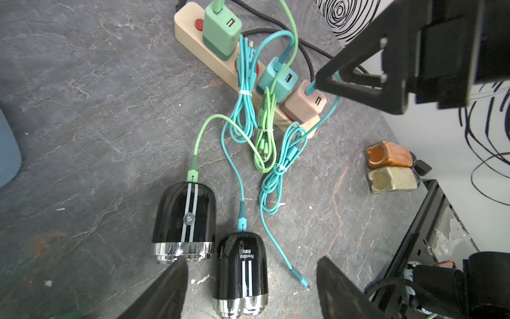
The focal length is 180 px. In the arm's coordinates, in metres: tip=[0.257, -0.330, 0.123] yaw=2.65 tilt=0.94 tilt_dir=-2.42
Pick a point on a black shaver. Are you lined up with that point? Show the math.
Black shaver: at (242, 278)
Going straight down, the gripper lands at: (212, 252)
Gap right in the image ~ 0.029 m
Gap up in the image ~ -0.022 m
Image right, in the arm's axes = (cos(yaw), sin(yaw)) = (cos(2.65), sin(2.65)) = (-0.882, 0.472)
Image up, in the arm's axes = (-sin(yaw), cos(yaw)) = (-0.472, -0.882)
Move = gap right * image right + gap up * image up = 0.029 * (-0.882, 0.472) + (-0.022) * (-0.472, -0.882) = (-0.015, 0.033) m
Target = tip + move = (0.257, -0.330) + (-0.015, 0.033) = (0.242, -0.297) m
Length of the move = sqrt((-0.015)**2 + 0.033**2) = 0.036 m
Lined up (within 0.02 m)? 0.036 >= 0.02, so no
